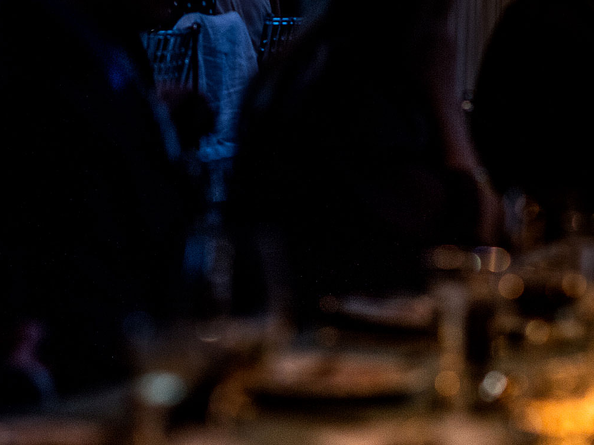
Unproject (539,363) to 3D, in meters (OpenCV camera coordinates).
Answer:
(0.30, 0.17, 1.97)

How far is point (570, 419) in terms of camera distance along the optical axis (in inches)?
61.9

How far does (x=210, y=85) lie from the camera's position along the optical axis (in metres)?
5.09

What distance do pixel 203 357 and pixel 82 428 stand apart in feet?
0.61

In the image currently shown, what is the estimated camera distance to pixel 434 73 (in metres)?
3.06

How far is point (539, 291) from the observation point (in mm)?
2156

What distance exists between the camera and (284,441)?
5.33 feet

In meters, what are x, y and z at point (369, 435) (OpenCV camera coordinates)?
(0.07, 0.22, 1.62)

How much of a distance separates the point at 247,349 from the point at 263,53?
470 centimetres

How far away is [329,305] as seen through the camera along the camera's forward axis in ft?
7.75

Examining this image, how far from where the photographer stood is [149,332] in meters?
1.50

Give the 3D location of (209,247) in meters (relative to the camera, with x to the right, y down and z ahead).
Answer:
(-0.09, 0.03, 1.65)

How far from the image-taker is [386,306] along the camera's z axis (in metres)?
2.35

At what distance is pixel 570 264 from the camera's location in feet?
6.94
